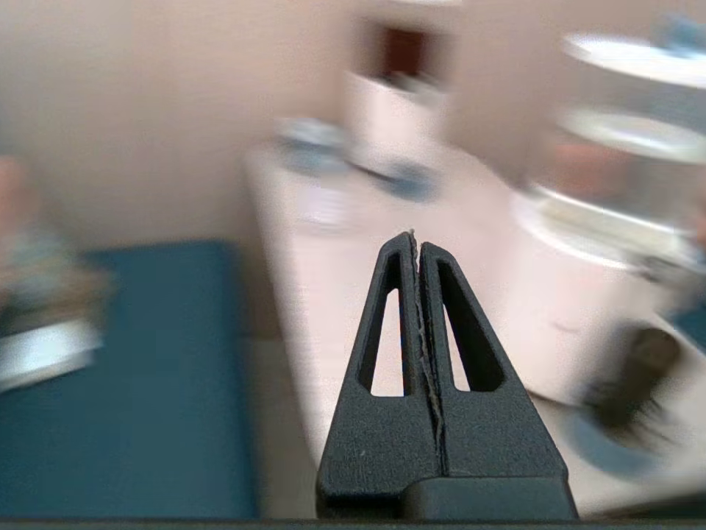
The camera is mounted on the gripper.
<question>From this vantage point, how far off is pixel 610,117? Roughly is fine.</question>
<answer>49cm.</answer>
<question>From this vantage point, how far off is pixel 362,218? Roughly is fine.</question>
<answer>110cm.</answer>
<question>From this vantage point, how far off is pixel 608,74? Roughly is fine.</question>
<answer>49cm.</answer>
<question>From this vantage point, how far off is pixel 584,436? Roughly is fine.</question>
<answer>59cm.</answer>
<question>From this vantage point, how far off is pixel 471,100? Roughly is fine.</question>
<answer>148cm.</answer>
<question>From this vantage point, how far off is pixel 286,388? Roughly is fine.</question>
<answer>163cm.</answer>
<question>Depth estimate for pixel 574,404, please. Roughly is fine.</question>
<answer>64cm.</answer>
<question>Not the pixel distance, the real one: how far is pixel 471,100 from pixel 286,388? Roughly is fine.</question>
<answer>112cm.</answer>
